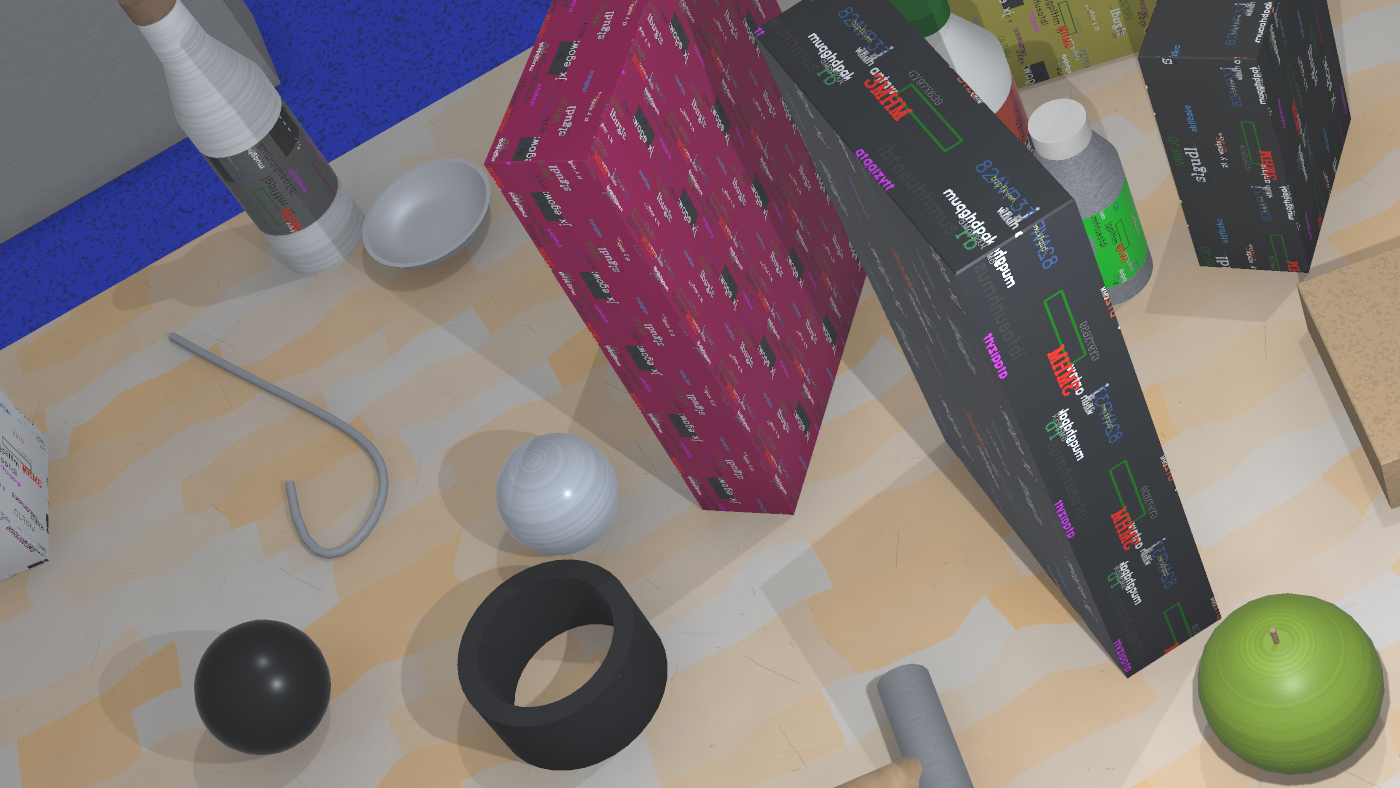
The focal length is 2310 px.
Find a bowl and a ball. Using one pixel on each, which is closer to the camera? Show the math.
Bowl: at (427, 213), depth ≈ 147.7 cm
Ball: at (262, 687), depth ≈ 121.2 cm
Comparison: 121.2 < 147.7
Closer: ball
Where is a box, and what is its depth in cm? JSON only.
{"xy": [997, 316], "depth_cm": 90.1}
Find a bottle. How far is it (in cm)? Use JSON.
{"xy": [1094, 193], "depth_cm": 117.9}
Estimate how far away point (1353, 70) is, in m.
1.282
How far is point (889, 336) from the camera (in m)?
1.286
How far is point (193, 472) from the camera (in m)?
1.418
